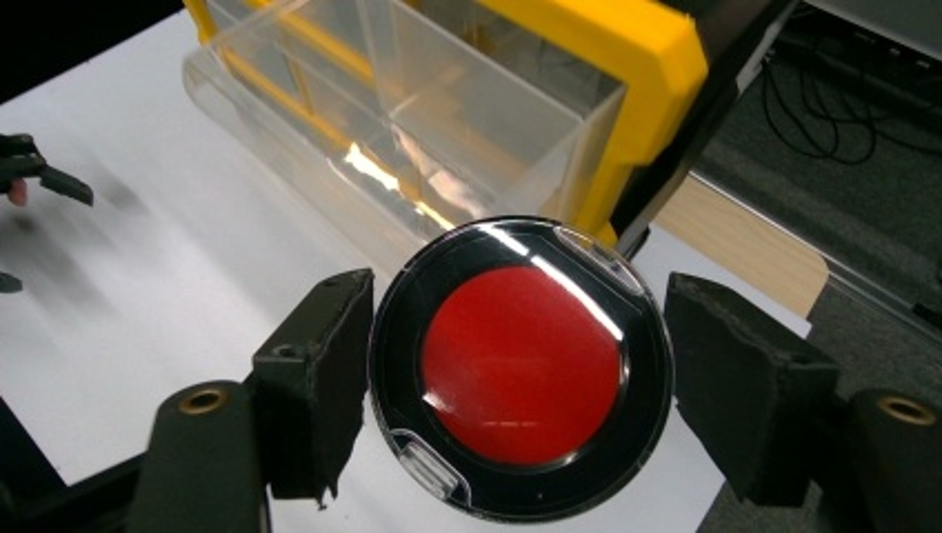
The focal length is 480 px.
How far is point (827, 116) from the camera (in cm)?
150.8
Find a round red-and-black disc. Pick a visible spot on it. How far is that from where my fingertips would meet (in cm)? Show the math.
Where the fingertips would meet: at (508, 303), depth ≈ 11.2 cm
Round red-and-black disc: at (523, 367), depth ≈ 8.0 cm
Forward = object depth - fingertip depth = 8.0 - 11.2 = -3.2 cm
Right of the fingertips ≈ 0.0 cm
Down from the fingertips ≈ 0.8 cm
Distance = √(forward² + right² + down²) = √((-3.2)² + 0.0² + 0.8²) = 3.3 cm
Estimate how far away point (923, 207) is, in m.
1.35
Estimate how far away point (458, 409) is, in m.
0.08
